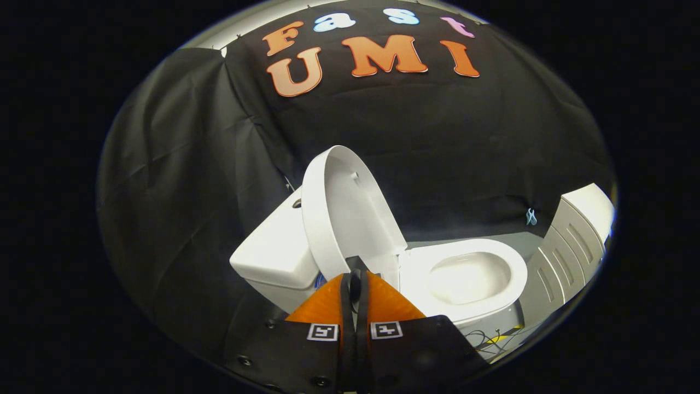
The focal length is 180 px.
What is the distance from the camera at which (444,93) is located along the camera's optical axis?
622mm

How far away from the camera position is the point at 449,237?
1.121 metres

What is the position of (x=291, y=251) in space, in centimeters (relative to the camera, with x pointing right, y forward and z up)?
(-8.1, 21.0, -6.9)

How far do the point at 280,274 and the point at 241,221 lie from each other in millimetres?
793

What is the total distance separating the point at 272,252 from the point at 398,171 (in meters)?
0.834

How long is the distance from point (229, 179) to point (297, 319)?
0.931m

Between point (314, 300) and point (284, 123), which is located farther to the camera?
point (284, 123)

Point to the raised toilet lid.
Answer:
[344, 213]

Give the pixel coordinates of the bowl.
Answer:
[470,277]

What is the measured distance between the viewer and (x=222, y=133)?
2.241ft

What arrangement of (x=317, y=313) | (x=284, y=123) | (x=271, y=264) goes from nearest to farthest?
(x=317, y=313) < (x=271, y=264) < (x=284, y=123)

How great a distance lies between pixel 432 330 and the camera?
0.194ft

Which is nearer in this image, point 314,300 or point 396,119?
point 314,300

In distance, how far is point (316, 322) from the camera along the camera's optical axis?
77mm

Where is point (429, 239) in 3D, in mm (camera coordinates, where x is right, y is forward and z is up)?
(521, 1170, -285)

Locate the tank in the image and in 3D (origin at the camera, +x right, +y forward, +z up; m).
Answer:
(273, 258), at (-0.106, 0.204, -0.079)

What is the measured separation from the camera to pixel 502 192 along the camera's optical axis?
2.713 feet

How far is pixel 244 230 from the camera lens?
80.6 centimetres

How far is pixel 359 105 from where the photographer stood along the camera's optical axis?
2.462ft

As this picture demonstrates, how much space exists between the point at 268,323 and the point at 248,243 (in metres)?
0.228
